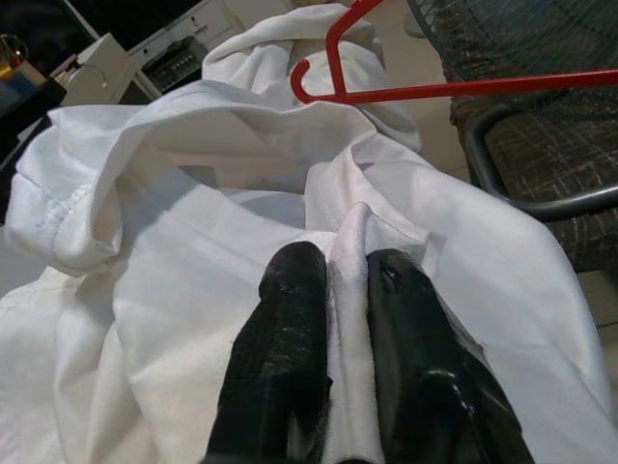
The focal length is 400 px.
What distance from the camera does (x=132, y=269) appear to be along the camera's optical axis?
5.29 inches

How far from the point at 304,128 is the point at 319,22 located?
8.01 inches

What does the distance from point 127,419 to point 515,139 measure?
62.7 centimetres

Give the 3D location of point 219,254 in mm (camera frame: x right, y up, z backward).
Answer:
(-30, -7, -136)

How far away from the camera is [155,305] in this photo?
121mm

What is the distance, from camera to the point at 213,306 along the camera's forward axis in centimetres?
11.9

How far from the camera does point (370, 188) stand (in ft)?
0.523

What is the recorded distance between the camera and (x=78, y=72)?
3.397 feet

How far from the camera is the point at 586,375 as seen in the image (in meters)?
0.101

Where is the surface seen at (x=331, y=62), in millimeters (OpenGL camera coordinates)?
(16, 103, -231)

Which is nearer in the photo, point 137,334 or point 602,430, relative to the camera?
point 602,430

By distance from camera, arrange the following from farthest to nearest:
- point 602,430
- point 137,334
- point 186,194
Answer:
1. point 186,194
2. point 137,334
3. point 602,430

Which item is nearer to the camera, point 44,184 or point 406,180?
point 44,184

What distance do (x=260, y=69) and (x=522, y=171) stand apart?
0.409m

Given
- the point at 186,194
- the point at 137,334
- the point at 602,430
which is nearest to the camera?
the point at 602,430

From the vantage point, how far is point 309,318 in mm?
67

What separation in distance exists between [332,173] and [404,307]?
0.127 meters

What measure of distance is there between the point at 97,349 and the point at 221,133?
96 millimetres

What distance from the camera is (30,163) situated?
148 mm

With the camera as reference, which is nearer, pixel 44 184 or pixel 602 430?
pixel 602 430

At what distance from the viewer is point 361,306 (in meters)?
0.080

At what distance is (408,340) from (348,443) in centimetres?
2.0

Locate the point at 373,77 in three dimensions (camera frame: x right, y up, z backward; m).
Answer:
(0.063, 0.146, -0.359)
